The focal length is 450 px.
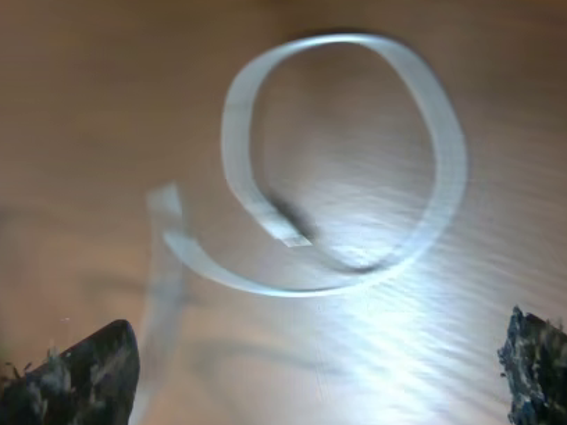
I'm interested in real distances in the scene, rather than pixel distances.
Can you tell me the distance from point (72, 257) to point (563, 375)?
310mm

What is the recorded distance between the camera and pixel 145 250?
28.0cm

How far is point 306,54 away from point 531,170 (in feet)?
0.34

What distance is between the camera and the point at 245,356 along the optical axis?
0.26m

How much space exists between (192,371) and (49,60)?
0.692 feet

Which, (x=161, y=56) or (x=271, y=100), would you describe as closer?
(x=271, y=100)

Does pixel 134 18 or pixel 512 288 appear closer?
pixel 512 288

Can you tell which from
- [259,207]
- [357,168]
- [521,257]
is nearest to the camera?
[521,257]

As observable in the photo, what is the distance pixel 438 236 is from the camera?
18.7 cm

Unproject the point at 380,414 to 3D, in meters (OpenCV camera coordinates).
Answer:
(0.049, 0.101, 0.223)

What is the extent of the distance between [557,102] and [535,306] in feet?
0.26

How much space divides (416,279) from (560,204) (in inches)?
2.58

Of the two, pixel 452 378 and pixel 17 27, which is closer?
pixel 452 378

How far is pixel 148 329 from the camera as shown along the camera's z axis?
0.30 m

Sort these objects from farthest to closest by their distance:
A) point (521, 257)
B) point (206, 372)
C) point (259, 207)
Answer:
point (206, 372), point (259, 207), point (521, 257)

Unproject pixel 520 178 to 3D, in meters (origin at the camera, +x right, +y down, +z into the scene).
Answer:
(0.090, -0.013, 0.165)

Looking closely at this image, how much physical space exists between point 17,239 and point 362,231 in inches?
10.87

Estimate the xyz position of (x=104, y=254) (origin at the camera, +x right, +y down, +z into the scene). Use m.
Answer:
(-0.115, 0.027, 0.301)

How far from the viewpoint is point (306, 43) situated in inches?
7.69

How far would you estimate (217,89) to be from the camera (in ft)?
0.74

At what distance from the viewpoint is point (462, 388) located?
0.649ft

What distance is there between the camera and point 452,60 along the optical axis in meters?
0.17

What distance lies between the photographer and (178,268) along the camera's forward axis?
27.0cm
